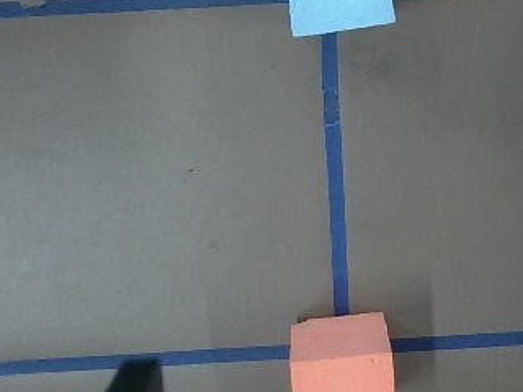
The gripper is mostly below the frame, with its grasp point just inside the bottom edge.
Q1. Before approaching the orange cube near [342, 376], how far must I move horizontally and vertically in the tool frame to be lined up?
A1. 1 centimeter left, then 14 centimeters down

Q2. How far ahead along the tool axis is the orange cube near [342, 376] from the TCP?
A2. about 28 centimeters

